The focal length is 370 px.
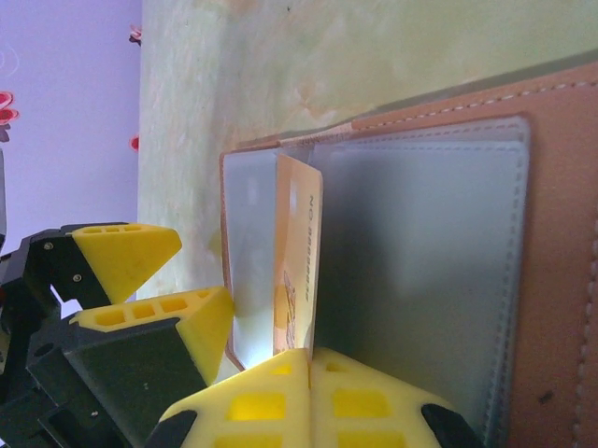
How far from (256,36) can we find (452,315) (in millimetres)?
148

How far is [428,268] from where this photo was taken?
0.263ft

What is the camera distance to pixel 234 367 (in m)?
0.188

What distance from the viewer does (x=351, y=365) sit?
8.0cm

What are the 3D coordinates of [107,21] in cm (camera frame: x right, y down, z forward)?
(-30.8, -32.3, 57.3)

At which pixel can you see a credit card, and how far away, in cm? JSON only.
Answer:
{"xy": [297, 252], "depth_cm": 10.3}

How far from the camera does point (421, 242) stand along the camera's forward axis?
0.081 metres

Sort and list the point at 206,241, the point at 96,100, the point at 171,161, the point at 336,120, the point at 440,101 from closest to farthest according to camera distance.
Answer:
the point at 440,101, the point at 336,120, the point at 206,241, the point at 171,161, the point at 96,100

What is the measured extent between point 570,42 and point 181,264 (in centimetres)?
28.3

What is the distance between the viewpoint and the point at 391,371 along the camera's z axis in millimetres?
91

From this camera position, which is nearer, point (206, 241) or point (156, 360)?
point (156, 360)

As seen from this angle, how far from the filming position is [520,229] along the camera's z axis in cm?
6.3

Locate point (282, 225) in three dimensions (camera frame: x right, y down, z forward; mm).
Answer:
(-6, 0, 120)

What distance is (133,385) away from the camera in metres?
0.128

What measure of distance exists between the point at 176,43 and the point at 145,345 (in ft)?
0.940

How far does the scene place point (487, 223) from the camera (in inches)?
2.68

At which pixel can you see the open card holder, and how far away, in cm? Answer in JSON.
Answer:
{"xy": [561, 233], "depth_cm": 5.8}

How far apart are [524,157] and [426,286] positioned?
0.033 meters

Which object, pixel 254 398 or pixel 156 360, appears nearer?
pixel 254 398
